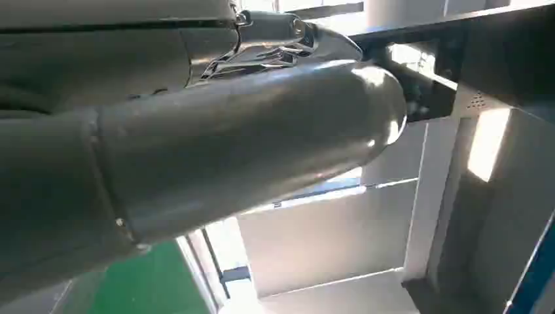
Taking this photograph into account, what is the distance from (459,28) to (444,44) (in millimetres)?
24

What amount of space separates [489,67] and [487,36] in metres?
0.04

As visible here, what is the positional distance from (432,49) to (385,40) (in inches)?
2.62

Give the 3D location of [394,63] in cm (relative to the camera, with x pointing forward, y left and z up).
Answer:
(36.4, -14.7, 12.4)

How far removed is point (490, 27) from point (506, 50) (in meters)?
0.04

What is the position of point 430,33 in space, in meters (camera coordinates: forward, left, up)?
(0.352, -0.187, 0.158)

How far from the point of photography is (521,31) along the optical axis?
0.36m

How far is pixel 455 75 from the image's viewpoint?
380 mm

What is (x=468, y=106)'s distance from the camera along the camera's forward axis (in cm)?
40.3

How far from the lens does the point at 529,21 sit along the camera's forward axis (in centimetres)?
35.4

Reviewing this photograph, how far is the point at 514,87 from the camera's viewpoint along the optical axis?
0.39 m

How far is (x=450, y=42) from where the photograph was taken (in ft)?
1.18

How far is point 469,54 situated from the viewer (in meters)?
0.37

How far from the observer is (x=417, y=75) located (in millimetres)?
375

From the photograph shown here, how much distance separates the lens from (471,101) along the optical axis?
0.40 metres

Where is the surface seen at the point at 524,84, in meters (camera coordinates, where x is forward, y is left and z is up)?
(0.392, -0.343, 0.105)
